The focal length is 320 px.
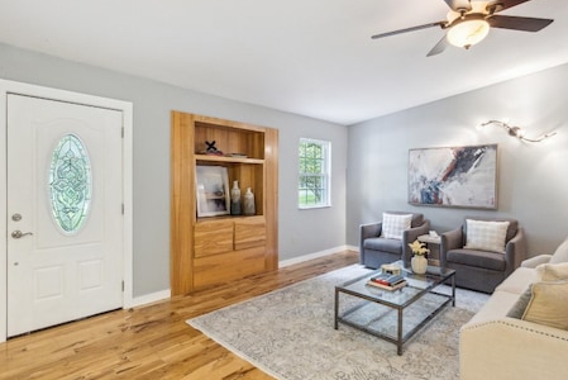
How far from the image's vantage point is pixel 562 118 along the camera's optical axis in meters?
4.26

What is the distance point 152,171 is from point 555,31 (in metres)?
4.34

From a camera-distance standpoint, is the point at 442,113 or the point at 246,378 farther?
the point at 442,113

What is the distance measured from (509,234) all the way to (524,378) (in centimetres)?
312

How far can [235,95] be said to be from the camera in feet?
13.2

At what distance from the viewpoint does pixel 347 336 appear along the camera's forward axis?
2745 millimetres

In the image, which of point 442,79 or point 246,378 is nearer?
point 246,378

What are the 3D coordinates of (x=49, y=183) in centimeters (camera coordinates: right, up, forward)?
(-208, 6, 267)

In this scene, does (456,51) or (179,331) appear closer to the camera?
(179,331)

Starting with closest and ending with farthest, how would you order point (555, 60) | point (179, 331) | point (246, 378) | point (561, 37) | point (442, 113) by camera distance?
1. point (246, 378)
2. point (179, 331)
3. point (561, 37)
4. point (555, 60)
5. point (442, 113)

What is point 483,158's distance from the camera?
15.3ft

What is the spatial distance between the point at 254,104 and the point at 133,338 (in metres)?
3.19

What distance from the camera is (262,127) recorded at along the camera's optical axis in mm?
4542

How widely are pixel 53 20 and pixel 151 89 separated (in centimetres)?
118

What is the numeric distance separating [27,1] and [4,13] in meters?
0.26

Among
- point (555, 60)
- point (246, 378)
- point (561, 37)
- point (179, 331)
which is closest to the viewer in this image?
point (246, 378)

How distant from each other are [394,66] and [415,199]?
239 cm

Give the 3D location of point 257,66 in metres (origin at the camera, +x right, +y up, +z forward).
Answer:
(-0.29, 1.29, 3.27)

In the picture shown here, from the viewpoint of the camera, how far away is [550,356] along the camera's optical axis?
157 cm

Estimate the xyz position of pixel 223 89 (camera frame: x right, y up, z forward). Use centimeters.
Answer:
(-75, 122, 378)

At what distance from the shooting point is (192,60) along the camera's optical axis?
2.98 meters

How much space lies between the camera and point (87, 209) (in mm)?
2913

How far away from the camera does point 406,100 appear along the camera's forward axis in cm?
498
